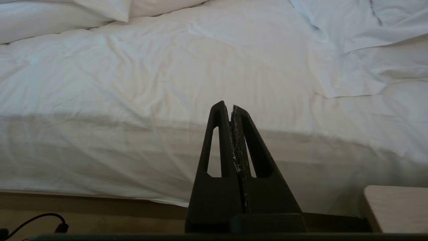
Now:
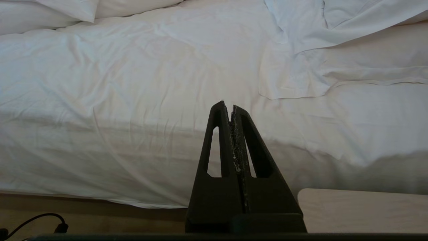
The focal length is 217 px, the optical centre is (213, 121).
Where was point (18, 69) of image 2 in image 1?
[65, 69]
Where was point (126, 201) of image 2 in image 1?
[170, 201]
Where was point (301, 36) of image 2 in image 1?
[350, 35]
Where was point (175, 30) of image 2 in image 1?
[210, 29]
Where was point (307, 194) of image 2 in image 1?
[373, 191]
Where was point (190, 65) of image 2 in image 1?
[238, 64]
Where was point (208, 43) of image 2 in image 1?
[248, 43]
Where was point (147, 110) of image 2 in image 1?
[206, 109]
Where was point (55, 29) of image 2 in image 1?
[88, 29]
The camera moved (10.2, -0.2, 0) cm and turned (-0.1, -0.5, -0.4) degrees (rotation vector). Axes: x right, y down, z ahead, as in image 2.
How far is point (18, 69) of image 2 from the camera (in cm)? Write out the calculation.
Match in image 1: (65, 69)
Lens distortion: small
Corrected for the turn = (65, 69) rotated by (0.1, 0.5, 0.4) degrees = (68, 68)
Disparity in x = 68 − 18 = 50 px
Pixels from centre = 68 − 213 = -145 px
Depth = (focal length × move right − pixels from centre × move ahead) / disparity = (217 × 10.2 − (-145) × 0) / 50 = (2213.4 − 0) / 50 = 2213.4 / 50 = 44.3 cm
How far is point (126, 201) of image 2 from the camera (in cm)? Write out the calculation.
Match in image 1: (170, 201)
Lens distortion: small
Corrected for the turn = (170, 201) rotated by (0.1, 0.5, 0.4) degrees = (171, 200)
Disparity in x = 171 − 126 = 45 px
Pixels from centre = 171 − 213 = -42 px
Depth = (focal length × move right − pixels from centre × move ahead) / disparity = (217 × 10.2 − (-42) × 0) / 45 = (2213.4 − 0) / 45 = 2213.4 / 45 = 49.2 cm
